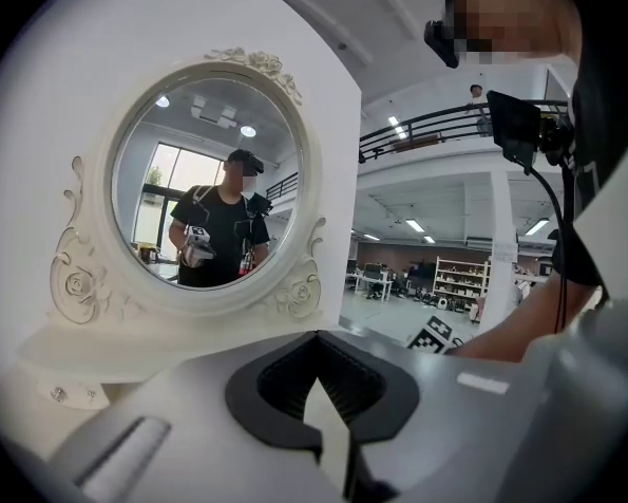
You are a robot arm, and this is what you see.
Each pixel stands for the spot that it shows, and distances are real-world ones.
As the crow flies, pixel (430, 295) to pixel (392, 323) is 2.97 meters.
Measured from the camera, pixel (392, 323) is 3.12 meters away.
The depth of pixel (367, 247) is 5.56 meters.
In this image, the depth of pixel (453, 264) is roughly 4.63 meters.
